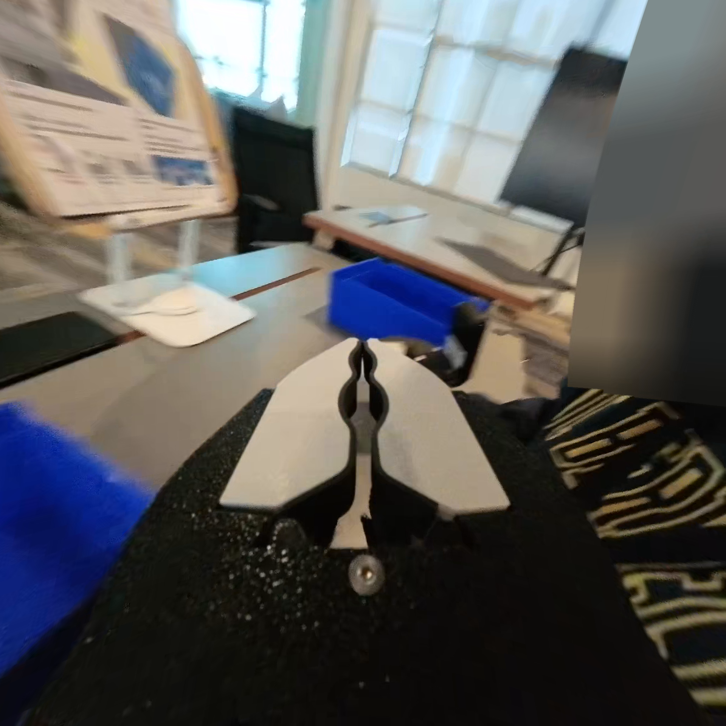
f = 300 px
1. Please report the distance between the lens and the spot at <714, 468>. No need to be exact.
That's 0.17 m.
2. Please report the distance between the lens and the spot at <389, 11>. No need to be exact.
That's 3.26 m.
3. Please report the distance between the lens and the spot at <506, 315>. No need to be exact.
That's 1.01 m.
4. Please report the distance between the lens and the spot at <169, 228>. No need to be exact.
That's 2.67 m.
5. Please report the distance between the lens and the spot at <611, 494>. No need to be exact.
That's 0.21 m.
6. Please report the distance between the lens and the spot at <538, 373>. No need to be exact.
That's 2.23 m.
